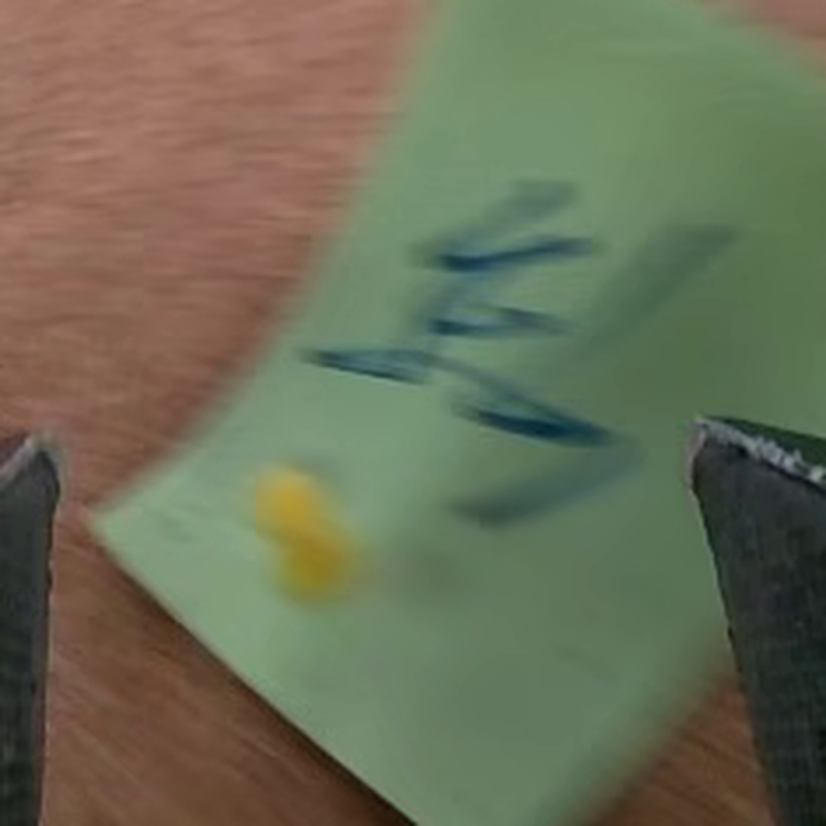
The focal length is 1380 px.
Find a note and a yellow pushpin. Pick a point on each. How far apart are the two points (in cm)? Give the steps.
Note: pixel (610, 481), depth ~ 12.9 cm
Yellow pushpin: pixel (295, 533), depth ~ 13.2 cm
Gap in the image plane ~ 3.0 cm
Depth gap = 13.2 - 12.9 = 0.3 cm
Distance = sqrt(gap in the image plane**2 + depth gap**2) = sqrt(3.0**2 + 0.3**2) = 3.0 cm
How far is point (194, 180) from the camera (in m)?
0.16
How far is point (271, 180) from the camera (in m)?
0.15
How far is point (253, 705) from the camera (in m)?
0.12
